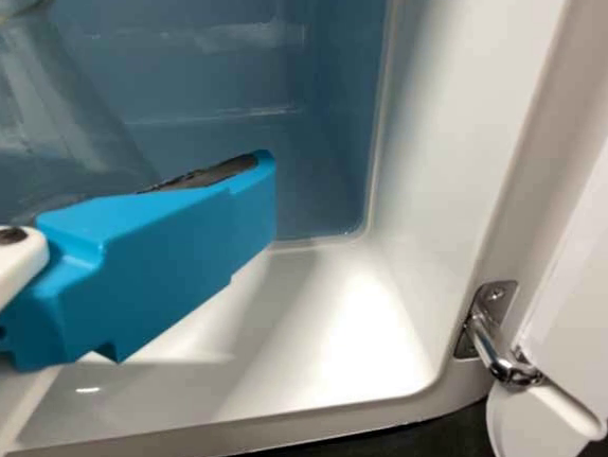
Find the distance between the spot at pixel (387, 110) and the camera. Reply in plain English.
Answer:
7.2 inches or so.
Can you tell how far the spot at pixel (124, 393) is from the camera? Reply in plain English.
Answer:
It's roughly 6.4 inches from the lens.
What's the range from the camera to the spot at pixel (517, 142)? Reply in plain English.
Answer:
It's roughly 4.2 inches from the lens.
distance camera the spot at pixel (560, 180)
Reply in plain English.
Answer:
Looks like 4.3 inches.
Find the real distance, not the image one, between the spot at pixel (124, 393) and the spot at pixel (379, 418). Reply in plain English.
Answer:
Straight line: 3.6 inches.
i need the depth for the spot at pixel (262, 418)
Reply in plain English.
Answer:
It's roughly 6.2 inches from the lens.
From the camera, how far is the spot at pixel (301, 382)? Reply in plain English.
Answer:
That's 6.5 inches.
Estimate depth: the spot at pixel (379, 418). Reply in plain English.
Answer:
Its depth is about 6.7 inches.
